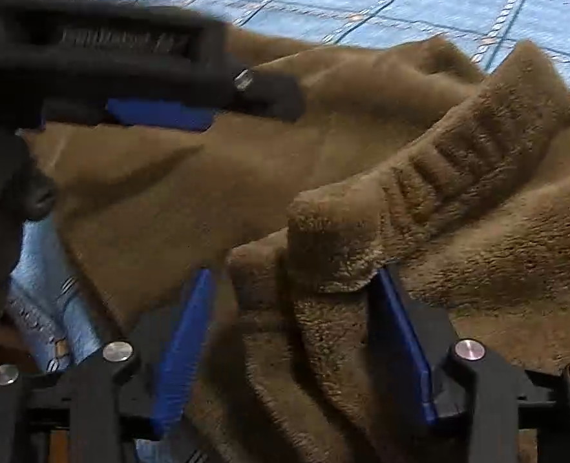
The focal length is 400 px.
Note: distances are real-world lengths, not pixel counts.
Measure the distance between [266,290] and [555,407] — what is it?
0.09 m

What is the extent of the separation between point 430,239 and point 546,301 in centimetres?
4.5

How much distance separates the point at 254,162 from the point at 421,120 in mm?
88

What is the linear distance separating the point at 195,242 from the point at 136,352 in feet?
0.36

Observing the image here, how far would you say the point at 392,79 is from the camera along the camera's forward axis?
19.9 cm

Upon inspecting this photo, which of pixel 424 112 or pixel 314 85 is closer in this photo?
pixel 424 112

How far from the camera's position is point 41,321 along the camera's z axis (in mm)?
223

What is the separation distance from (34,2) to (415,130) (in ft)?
0.55

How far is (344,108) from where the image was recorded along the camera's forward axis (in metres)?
0.21

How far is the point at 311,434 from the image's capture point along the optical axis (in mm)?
108

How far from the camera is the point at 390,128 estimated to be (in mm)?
190

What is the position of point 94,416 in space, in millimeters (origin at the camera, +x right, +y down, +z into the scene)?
(-33, 34, 60)

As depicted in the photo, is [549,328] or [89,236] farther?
[89,236]

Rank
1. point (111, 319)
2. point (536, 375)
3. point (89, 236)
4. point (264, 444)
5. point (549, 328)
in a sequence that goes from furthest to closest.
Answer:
point (89, 236) → point (111, 319) → point (264, 444) → point (549, 328) → point (536, 375)

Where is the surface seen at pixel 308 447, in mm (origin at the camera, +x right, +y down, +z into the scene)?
(7, 65, 107)

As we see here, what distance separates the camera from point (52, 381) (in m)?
0.07

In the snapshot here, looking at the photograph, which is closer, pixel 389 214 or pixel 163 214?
pixel 389 214

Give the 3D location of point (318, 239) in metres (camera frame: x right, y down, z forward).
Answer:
(0.009, 0.002, 0.108)

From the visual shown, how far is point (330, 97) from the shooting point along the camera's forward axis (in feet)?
0.70

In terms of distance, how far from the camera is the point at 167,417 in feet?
0.23

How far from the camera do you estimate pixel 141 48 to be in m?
0.09

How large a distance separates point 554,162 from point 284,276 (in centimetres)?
10.4

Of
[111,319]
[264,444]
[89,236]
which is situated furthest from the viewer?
[89,236]
